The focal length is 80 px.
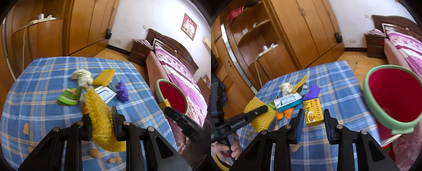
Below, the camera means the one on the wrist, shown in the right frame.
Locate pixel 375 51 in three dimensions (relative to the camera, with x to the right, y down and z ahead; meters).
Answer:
(1.251, -0.785, 1.182)

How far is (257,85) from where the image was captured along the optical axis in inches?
39.36

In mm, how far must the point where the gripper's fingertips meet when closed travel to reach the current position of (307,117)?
22

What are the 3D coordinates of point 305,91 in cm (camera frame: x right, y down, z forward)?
(-3.2, 0.4, 29.6)

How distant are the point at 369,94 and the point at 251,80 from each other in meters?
1.296

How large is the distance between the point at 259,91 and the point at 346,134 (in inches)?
22.07

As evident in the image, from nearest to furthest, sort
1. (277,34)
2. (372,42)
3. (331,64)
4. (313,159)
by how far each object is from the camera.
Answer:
(313,159), (331,64), (277,34), (372,42)

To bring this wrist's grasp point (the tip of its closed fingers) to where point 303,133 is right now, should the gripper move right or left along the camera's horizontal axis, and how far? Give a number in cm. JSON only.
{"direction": "left", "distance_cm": 2.9}

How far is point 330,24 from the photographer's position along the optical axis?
123.0 cm

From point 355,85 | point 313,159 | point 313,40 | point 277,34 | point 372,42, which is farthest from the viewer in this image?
point 372,42

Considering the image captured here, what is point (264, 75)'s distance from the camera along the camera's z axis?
81.4 centimetres

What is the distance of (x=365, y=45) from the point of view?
1480 millimetres

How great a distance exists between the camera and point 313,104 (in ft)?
0.408

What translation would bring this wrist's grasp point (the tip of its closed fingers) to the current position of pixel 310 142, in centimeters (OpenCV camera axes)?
(-1.1, 8.3, 2.8)

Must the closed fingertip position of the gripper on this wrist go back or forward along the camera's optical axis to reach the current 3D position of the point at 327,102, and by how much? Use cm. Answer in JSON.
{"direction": "forward", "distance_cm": 10.2}

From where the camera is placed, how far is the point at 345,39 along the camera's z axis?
1.713 m

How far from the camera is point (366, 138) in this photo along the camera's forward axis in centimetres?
5.2

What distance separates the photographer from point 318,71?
387 mm

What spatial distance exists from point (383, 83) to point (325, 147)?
31.7 centimetres

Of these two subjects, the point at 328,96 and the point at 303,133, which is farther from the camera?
the point at 328,96

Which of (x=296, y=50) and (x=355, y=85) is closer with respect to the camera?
(x=355, y=85)

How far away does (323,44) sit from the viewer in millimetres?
1187

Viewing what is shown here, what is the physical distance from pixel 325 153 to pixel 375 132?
0.373 feet

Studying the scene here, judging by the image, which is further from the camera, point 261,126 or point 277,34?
point 277,34

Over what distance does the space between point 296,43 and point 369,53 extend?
1.478m

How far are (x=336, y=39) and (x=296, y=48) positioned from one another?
3.621 ft

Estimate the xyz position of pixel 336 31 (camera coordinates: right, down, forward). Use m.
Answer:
(0.468, -1.273, 1.408)
